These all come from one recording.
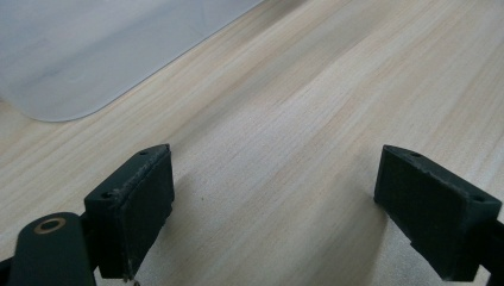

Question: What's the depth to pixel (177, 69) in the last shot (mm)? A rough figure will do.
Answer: Depth: 138 millimeters.

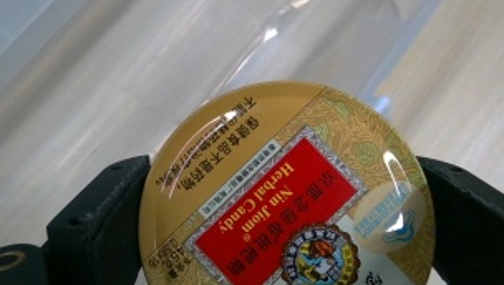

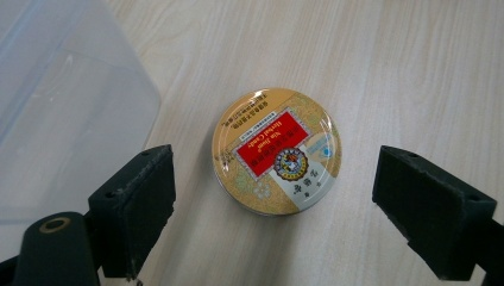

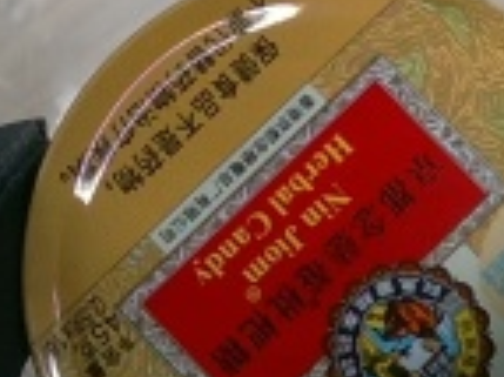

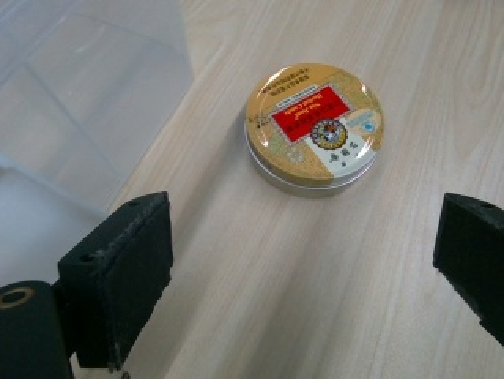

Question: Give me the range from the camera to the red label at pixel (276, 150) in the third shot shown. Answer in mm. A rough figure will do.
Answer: 139 millimeters, roughly.

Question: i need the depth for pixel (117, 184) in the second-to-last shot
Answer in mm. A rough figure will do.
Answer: I'd estimate 81 millimeters.

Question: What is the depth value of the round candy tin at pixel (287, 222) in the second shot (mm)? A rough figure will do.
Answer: 78 millimeters or so.

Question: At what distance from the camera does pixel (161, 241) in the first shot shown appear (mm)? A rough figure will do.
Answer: It's 98 millimeters away.

